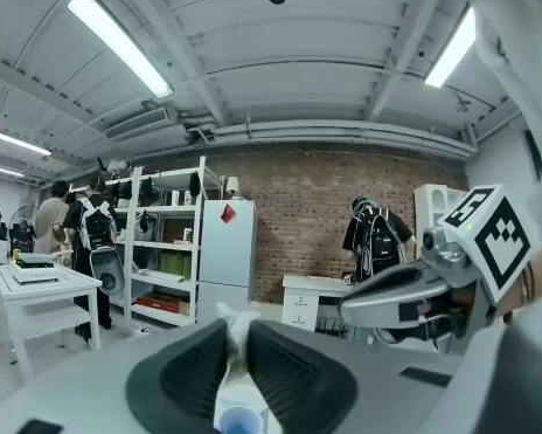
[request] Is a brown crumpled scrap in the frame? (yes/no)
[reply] no
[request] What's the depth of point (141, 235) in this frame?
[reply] approx. 2.15 m
